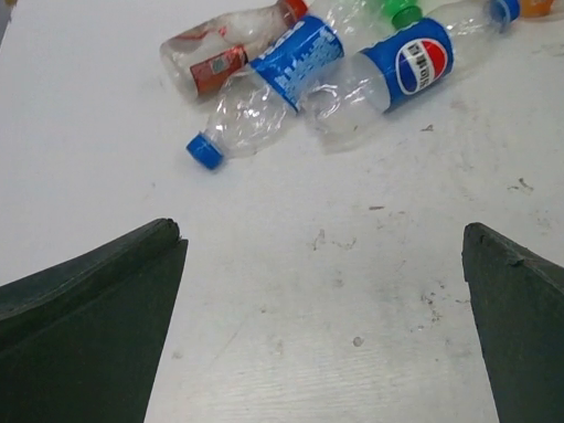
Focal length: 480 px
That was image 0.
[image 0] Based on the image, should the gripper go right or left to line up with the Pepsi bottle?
Right
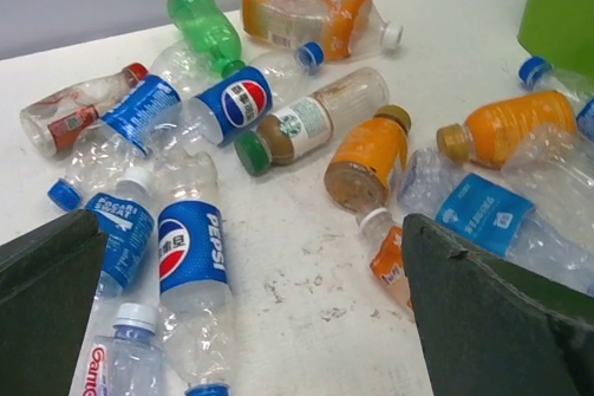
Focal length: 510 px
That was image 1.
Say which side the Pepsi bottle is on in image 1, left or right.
Left
